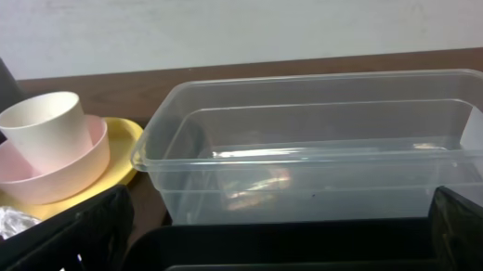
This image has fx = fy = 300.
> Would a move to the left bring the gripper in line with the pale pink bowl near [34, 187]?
yes
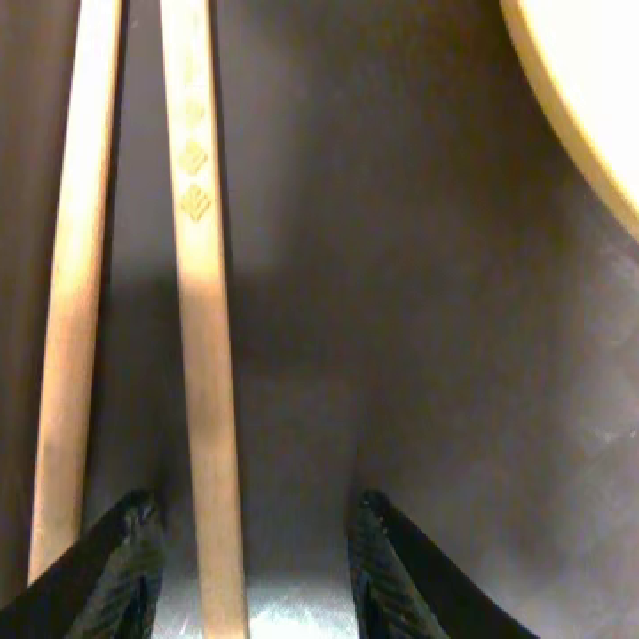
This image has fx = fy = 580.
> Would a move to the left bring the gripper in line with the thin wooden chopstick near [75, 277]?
yes
